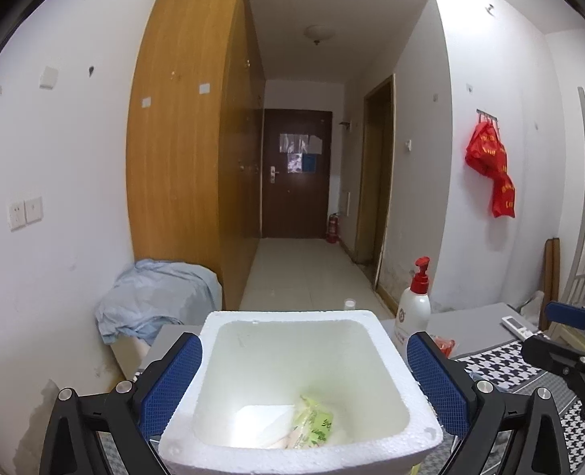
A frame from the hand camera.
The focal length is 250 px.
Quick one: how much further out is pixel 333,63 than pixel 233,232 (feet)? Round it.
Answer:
About 3 ft
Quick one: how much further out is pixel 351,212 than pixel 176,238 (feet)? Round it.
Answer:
About 6 ft
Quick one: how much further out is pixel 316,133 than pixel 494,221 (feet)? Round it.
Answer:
About 8 ft
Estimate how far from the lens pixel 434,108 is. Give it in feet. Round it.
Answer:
About 4 ft
